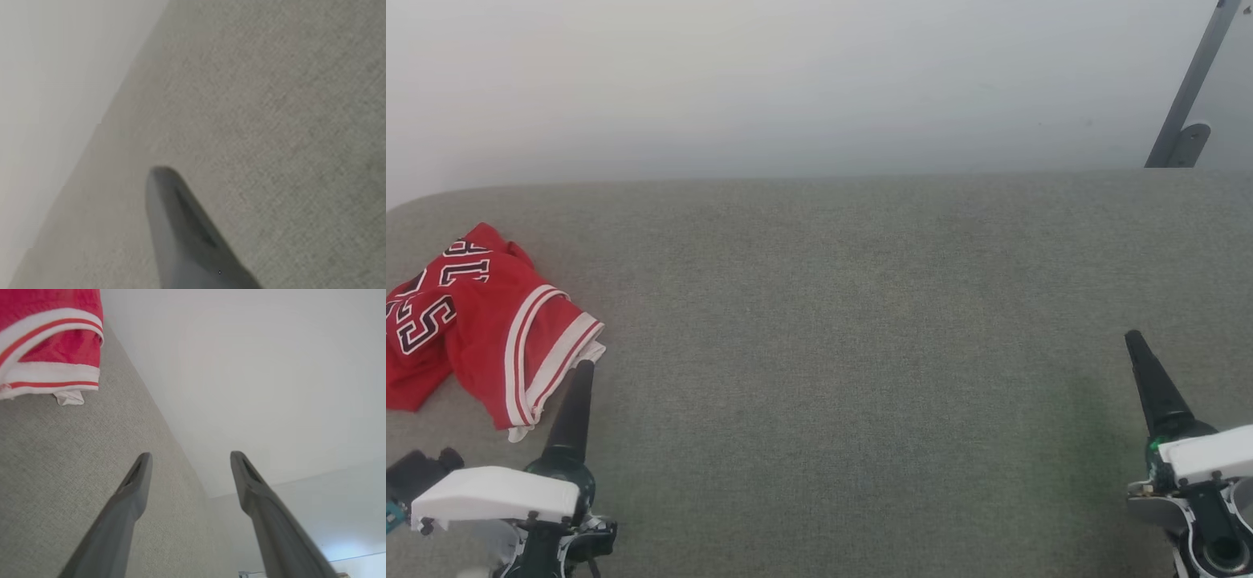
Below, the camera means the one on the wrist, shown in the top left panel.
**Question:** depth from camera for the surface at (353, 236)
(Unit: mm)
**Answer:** 204

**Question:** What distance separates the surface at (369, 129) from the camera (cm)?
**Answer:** 20.9

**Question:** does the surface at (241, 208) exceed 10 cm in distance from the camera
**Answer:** yes

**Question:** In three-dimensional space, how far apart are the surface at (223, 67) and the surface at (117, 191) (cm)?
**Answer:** 13.6

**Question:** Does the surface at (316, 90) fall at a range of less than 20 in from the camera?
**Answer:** yes

